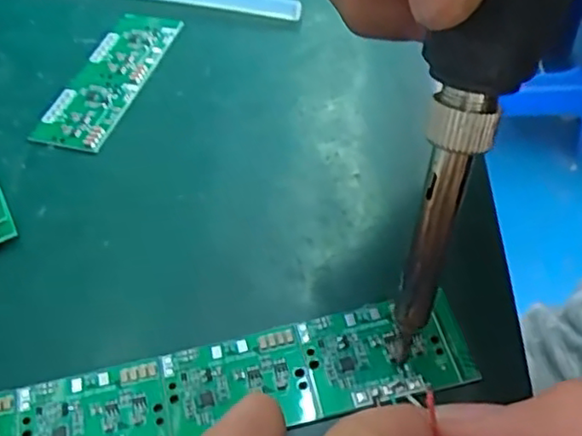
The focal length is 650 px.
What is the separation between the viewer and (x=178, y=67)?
0.24 meters

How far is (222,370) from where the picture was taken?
156 mm

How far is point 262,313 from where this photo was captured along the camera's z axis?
169 mm

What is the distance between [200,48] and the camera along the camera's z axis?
246 mm

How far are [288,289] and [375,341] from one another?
0.03 m

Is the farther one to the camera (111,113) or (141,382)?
(111,113)

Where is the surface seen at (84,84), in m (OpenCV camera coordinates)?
(-0.073, -0.047, 0.230)

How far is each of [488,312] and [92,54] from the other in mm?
170

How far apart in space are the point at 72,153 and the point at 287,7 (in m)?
0.10

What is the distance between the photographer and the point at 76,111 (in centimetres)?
22.1

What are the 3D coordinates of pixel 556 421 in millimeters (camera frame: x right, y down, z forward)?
(46, 35, 112)

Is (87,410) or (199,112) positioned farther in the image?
(199,112)

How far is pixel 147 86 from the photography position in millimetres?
228

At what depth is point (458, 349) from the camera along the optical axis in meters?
0.16

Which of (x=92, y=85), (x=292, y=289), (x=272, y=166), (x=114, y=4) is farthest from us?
(x=114, y=4)

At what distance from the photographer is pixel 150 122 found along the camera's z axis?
220 millimetres

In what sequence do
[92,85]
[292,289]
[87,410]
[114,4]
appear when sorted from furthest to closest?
[114,4] > [92,85] > [292,289] > [87,410]

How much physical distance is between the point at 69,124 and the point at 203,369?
10.4 cm

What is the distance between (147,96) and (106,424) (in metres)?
0.12

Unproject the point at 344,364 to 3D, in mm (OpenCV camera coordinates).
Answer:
(13, 35, 156)

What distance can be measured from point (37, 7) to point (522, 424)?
0.791 ft

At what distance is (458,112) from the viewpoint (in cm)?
11.5
